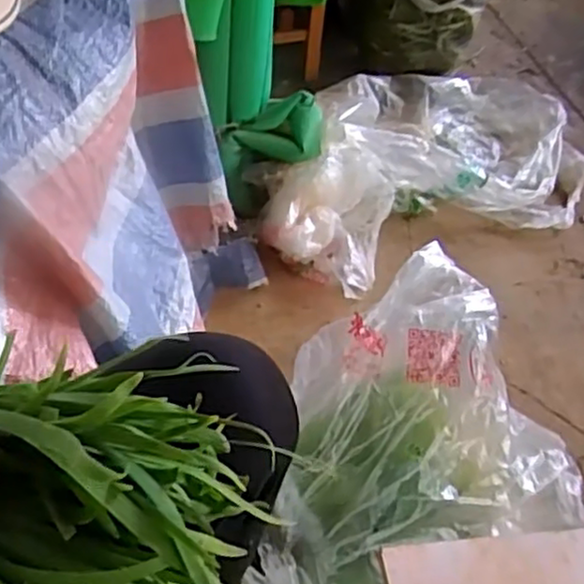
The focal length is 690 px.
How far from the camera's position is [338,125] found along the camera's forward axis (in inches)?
49.22

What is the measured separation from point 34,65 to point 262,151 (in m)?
0.572

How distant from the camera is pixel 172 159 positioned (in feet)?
3.461

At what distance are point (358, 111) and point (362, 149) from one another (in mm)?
110

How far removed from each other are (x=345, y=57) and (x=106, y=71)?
103.0 centimetres

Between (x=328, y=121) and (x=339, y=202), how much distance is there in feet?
0.597

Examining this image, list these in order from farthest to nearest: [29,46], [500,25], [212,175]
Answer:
[500,25]
[212,175]
[29,46]

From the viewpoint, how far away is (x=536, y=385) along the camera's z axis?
3.718ft

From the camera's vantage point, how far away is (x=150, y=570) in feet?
1.029

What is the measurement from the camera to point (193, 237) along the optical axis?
1.131m

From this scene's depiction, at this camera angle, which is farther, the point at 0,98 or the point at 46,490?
the point at 0,98

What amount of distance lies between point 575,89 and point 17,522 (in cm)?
181.9

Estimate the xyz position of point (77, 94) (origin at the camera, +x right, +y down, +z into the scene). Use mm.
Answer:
(-237, -218, 744)

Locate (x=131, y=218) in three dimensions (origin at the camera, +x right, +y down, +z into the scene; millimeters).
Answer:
(-206, -94, 875)

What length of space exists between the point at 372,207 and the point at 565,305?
38.0 centimetres

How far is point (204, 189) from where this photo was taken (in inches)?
41.64

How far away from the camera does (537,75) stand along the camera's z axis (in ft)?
5.992

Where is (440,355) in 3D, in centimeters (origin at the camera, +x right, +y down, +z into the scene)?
(13.6, 5.8, 65.2)

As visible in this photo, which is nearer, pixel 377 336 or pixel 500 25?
pixel 377 336

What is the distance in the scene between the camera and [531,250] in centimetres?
134.6

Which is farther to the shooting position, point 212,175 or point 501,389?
point 212,175

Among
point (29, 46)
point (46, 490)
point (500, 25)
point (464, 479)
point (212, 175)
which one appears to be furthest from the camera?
point (500, 25)

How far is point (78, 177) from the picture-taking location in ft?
2.452
